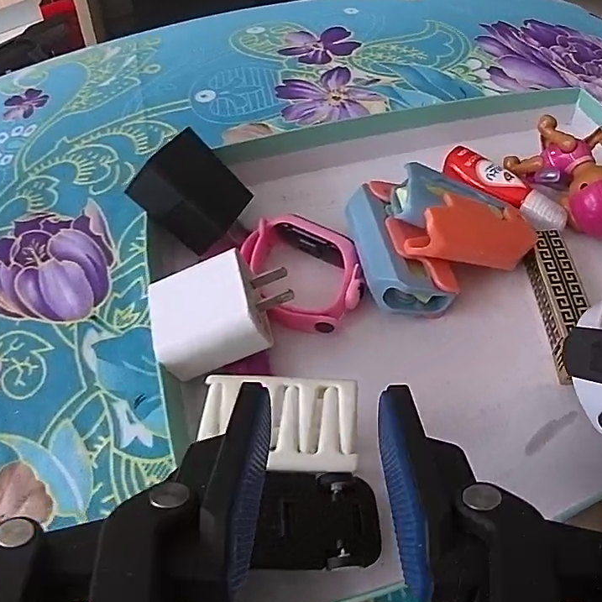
If a cloth is pulled across the picture starting from the right edge, which gets covered first: the white plug or the white comb-like clip? Return JSON.
=> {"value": "the white comb-like clip"}
Is it wrong to say that the black adapter sits left of the white comb-like clip from the camera's point of view? Return JSON.
=> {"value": "no"}
If they were matching objects, which would take up more pixels in this wrist-camera shot, the white comb-like clip or the pink watch? Return JSON.
=> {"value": "the white comb-like clip"}
Cutting the photo along a vertical line between the black adapter and the pink watch, which half, right or left, would the black adapter end up in? Return JSON.
=> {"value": "left"}
If air were blown at the white plug from the photo's middle outward, which way would the white plug be pushed, left or right? Return JSON.
=> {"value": "left"}
